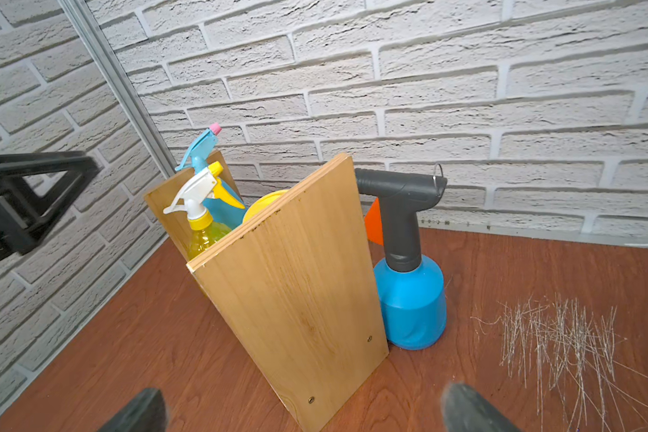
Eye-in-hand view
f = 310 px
- Which side of the blue pump sprayer at pixel <229, 215> is its near side to the gripper, left or right, as the camera sees it?
- Right
- If you pull the translucent yellow spray bottle at pixel <202, 186> toward the centre of the photo, on which side of it are you, right or left?
- Right
